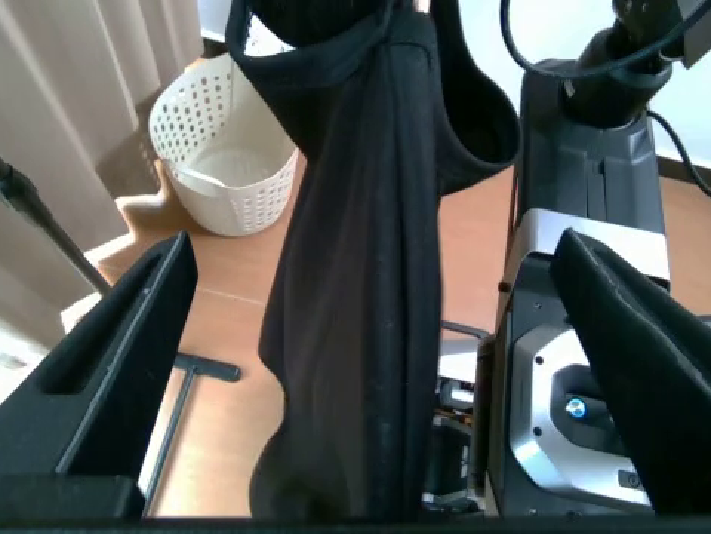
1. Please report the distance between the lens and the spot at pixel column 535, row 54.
approximately 4.8 feet
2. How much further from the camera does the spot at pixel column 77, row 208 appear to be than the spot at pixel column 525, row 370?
approximately 2.1 feet
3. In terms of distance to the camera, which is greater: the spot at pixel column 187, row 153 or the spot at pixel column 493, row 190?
the spot at pixel column 493, row 190
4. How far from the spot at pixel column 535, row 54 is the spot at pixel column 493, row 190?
approximately 1.4 feet
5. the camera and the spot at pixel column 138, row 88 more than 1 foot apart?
yes
